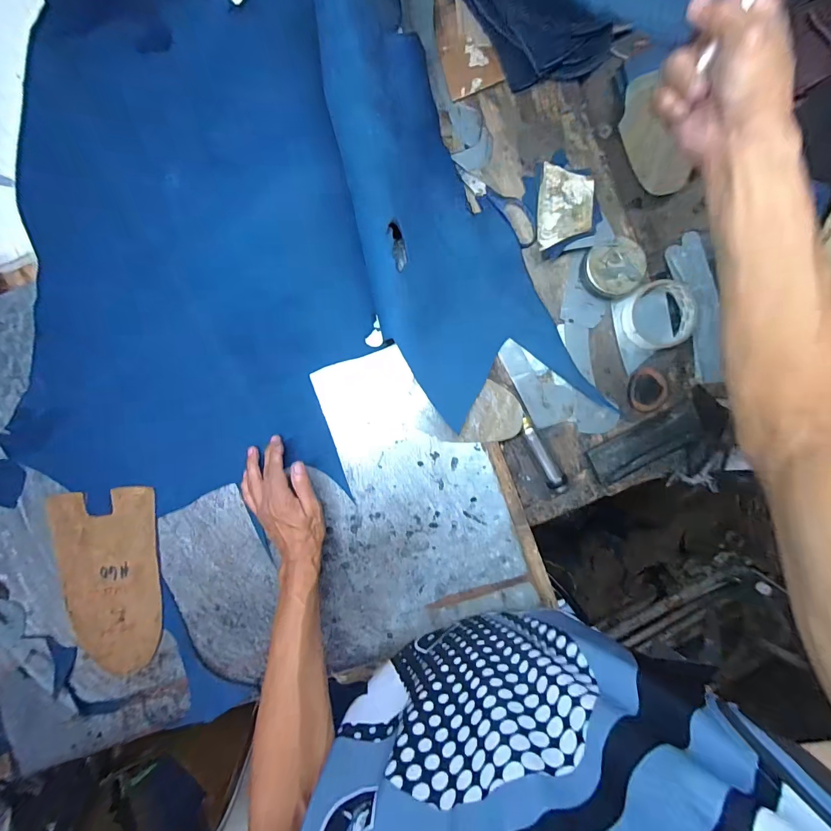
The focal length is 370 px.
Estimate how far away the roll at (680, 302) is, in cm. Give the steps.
Endpoints: (620, 315), (695, 315)
Real size ≈ 9.9 cm
Apparent size = 695 − 620 = 75 px
Distance from the camera = focal length × real size ÷ apparent size = 370 × 9.9 ÷ 75 = 48.8 cm
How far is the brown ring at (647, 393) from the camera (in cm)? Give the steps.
Endpoints: (647, 366), (647, 414)
Real size ≈ 6.4 cm
Apparent size = 414 − 366 = 48 px
Distance from the camera = focal length × real size ÷ apparent size = 370 × 6.4 ÷ 48 = 49.3 cm
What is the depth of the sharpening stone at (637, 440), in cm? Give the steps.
Endpoints: (591, 470), (699, 418)
Real size ≈ 16.0 cm
Apparent size = √((699 − 591)² + (470 − 418)²) = 120 px
Distance from the camera = focal length × real size ÷ apparent size = 370 × 16.0 ÷ 120 = 49.3 cm
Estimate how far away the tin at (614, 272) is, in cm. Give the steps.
Endpoints: (581, 268), (647, 268)
Real size ≈ 8.6 cm
Apparent size = 647 − 581 = 66 px
Distance from the camera = focal length × real size ÷ apparent size = 370 × 8.6 ÷ 66 = 48.2 cm
